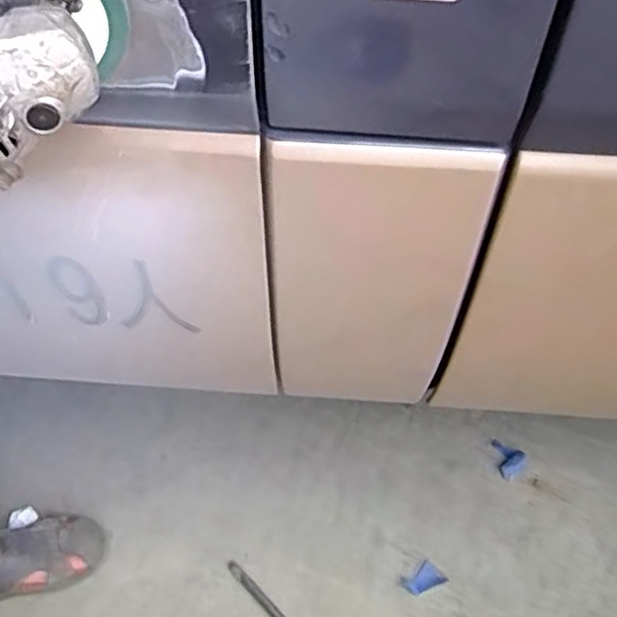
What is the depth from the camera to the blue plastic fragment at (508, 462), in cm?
106.0
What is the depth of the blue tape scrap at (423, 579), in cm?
94.1
